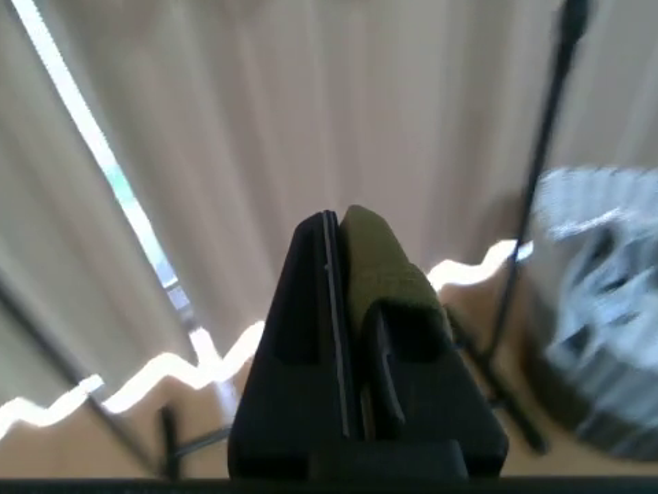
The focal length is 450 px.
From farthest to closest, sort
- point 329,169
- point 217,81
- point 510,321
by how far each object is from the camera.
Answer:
1. point 510,321
2. point 329,169
3. point 217,81

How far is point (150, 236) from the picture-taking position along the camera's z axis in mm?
840

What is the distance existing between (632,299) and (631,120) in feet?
2.26

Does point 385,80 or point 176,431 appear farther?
point 176,431

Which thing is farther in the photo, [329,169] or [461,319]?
[461,319]

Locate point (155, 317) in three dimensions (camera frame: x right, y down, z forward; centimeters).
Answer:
(-39.3, 15.8, 98.8)

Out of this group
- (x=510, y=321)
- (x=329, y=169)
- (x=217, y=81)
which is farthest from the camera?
(x=510, y=321)

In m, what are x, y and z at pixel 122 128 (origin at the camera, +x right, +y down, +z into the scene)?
(-0.332, -0.191, 0.697)

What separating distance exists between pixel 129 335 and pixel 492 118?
945mm

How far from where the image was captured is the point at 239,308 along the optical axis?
108.5 cm

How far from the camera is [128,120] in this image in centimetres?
70.1

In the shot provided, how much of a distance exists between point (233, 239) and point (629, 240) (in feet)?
2.21

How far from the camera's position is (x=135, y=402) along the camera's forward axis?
1108mm

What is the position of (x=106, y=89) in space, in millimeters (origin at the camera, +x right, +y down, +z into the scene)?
(-336, -237, 653)

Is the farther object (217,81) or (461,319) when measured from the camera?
(461,319)

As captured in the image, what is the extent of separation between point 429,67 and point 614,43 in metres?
0.42

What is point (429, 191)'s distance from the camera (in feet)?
3.28

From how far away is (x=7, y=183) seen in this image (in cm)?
70.7

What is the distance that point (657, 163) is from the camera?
4.059 feet

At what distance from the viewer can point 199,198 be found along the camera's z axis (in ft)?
2.79

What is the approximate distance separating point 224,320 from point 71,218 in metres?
0.42

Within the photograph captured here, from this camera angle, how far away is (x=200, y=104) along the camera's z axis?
708 mm

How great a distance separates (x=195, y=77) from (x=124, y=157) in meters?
0.18
